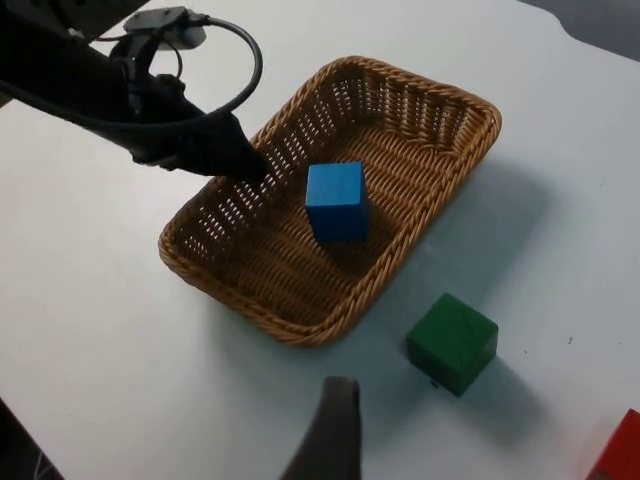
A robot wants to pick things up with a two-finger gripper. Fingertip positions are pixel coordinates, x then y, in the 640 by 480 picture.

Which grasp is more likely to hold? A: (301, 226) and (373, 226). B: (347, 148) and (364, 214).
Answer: A

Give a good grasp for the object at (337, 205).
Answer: [[349, 241], [370, 173]]

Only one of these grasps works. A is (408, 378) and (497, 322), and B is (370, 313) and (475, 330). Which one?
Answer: A

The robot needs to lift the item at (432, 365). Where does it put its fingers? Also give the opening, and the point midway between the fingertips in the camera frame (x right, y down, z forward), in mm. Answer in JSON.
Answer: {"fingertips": [[420, 306], [487, 393]], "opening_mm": 88, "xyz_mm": [105, 71, 482]}

